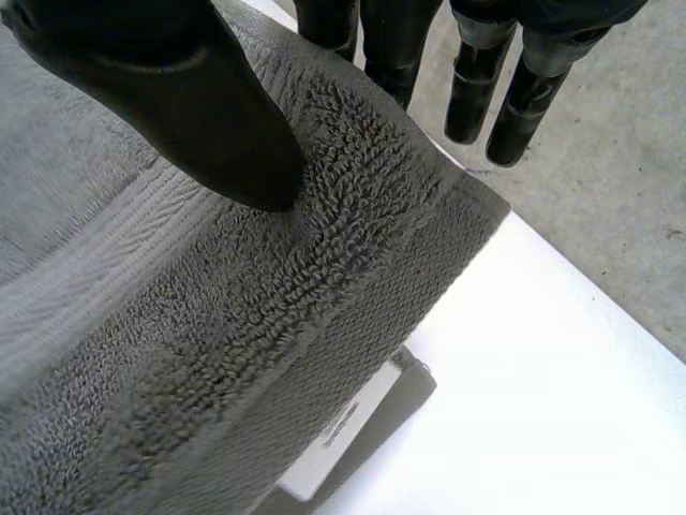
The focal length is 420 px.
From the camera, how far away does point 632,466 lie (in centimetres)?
36.5

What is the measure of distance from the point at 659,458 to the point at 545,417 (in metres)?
0.13

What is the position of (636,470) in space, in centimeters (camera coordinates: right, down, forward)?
(25.8, 18.8, 36.4)

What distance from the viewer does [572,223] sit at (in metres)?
0.56

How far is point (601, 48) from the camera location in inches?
19.99

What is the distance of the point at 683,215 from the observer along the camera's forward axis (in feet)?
1.61

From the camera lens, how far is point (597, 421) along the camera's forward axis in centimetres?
38.2

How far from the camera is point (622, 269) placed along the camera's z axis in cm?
53.9

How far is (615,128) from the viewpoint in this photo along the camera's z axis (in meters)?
0.52

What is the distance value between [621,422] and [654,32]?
0.43 meters

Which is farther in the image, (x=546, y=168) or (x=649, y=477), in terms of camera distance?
(x=546, y=168)

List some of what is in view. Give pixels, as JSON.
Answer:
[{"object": "towel", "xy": [215, 323]}]

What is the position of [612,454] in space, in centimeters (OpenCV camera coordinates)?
(23.9, 17.5, 36.6)

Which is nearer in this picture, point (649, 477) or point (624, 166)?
point (649, 477)

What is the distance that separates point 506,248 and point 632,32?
28.7 centimetres

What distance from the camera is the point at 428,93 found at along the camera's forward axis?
25.79 inches

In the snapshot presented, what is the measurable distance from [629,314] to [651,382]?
11.3 cm
